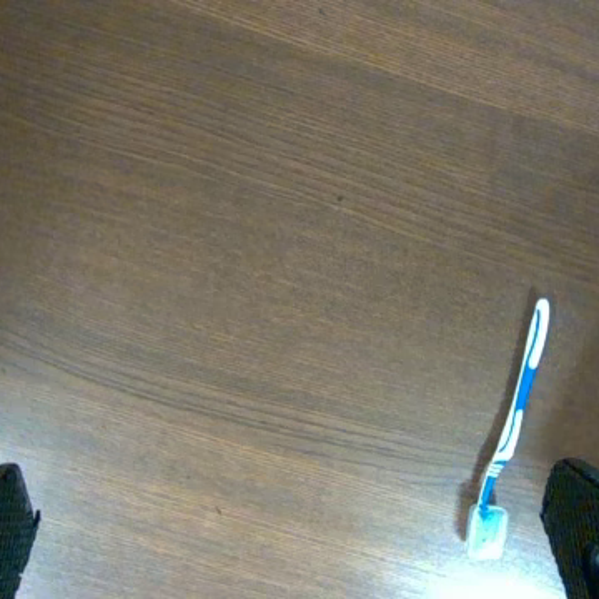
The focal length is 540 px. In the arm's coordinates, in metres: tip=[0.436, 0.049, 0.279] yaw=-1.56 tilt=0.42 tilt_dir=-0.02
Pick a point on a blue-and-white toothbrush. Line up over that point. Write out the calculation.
Blue-and-white toothbrush: at (486, 523)
Where the gripper would land: (287, 333)
Error right in the image: about 0.146 m
Error up in the image: about -0.137 m
Image right, in the arm's axes = (cos(yaw), sin(yaw)) = (cos(-1.56), sin(-1.56)) = (0.011, -1.000)
Image up, in the arm's axes = (-sin(yaw), cos(yaw)) = (1.000, 0.011)
Move = error right * image right + error up * image up = 0.146 * (0.011, -1.000) + (-0.137) * (1.000, 0.011) = (-0.135, -0.148) m
Target = tip + move = (0.436, 0.049) + (-0.135, -0.148) = (0.301, -0.099) m
Distance to move = sqrt((-0.135)^2 + (-0.148)^2) = 0.200 m
Lined up already (within 0.02 m)? 0.200 >= 0.02, so no
